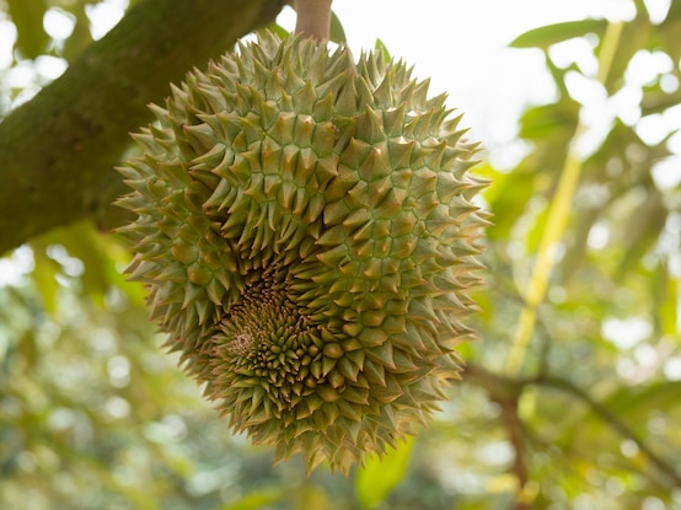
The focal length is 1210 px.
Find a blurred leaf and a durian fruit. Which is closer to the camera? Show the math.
Blurred leaf: at (557, 33), depth ≈ 109.5 cm
Durian fruit: at (310, 243), depth ≈ 70.2 cm
Depths: 70.2 < 109.5
Closer to the camera: durian fruit
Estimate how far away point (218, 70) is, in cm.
71.3
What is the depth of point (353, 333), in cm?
70.1
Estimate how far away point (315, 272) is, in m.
0.70
